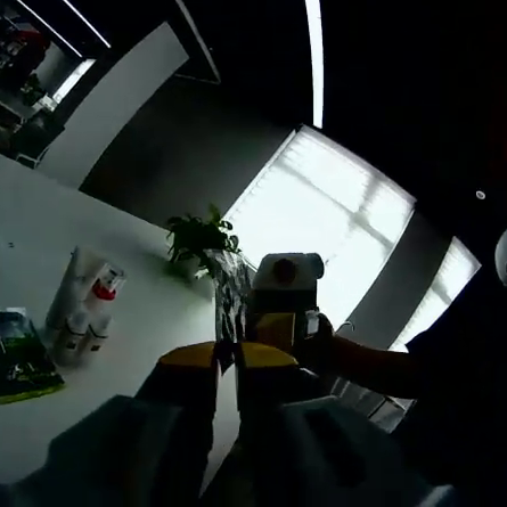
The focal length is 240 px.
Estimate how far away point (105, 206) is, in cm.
119.7
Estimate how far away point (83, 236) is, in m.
0.71
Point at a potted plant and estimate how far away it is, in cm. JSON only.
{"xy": [194, 234], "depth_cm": 111.8}
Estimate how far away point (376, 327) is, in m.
2.02
